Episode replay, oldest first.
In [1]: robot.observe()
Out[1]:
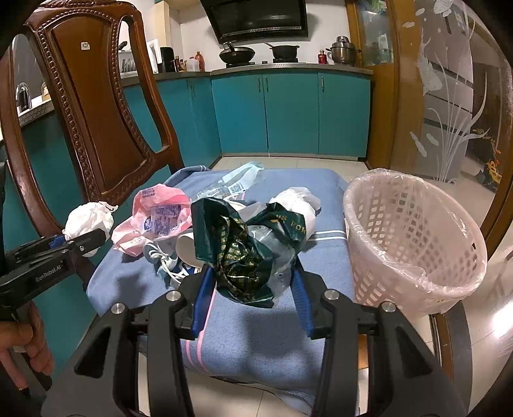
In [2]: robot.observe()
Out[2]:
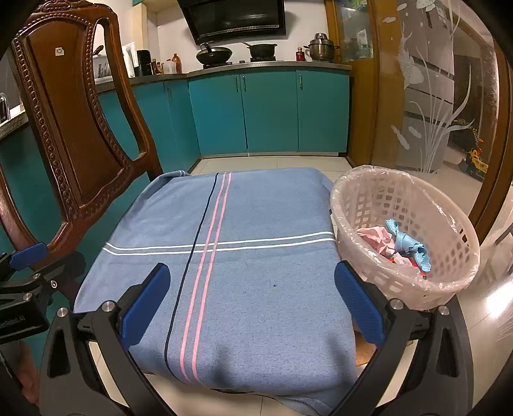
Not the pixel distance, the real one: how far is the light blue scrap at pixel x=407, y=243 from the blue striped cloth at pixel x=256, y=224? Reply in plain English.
They're about 29.8 centimetres apart.
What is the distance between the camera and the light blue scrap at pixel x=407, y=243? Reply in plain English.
Maybe 29.4 centimetres.
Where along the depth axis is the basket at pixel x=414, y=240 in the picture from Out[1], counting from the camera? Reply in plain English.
32.5 centimetres.
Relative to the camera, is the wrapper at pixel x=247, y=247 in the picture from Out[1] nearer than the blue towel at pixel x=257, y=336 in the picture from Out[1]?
Yep
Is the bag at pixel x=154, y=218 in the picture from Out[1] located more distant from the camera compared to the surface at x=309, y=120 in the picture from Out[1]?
Nope
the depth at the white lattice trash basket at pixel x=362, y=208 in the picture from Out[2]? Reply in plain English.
Its depth is about 36.4 centimetres.
